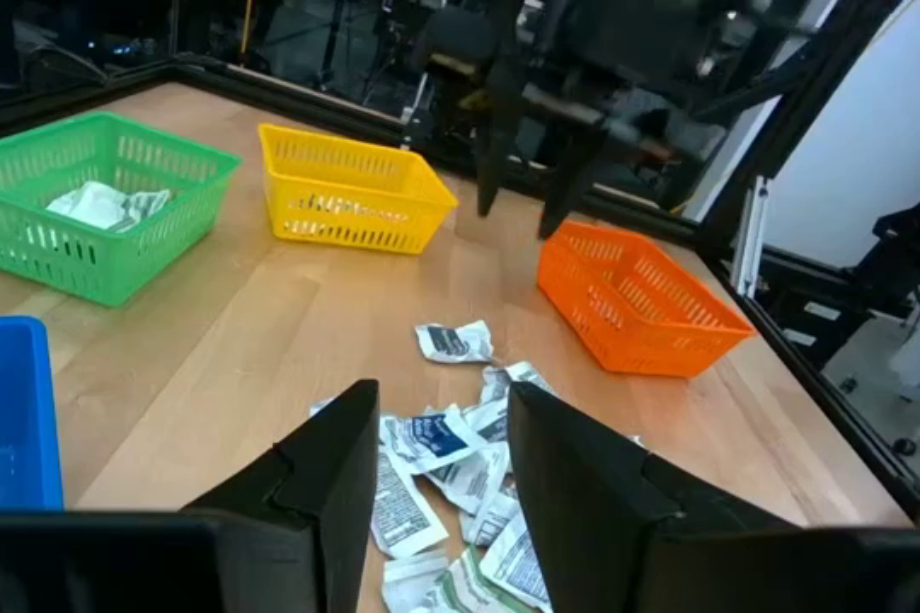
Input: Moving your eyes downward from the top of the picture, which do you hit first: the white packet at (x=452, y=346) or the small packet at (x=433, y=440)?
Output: the white packet
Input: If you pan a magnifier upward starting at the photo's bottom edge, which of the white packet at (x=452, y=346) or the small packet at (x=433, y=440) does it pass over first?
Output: the small packet
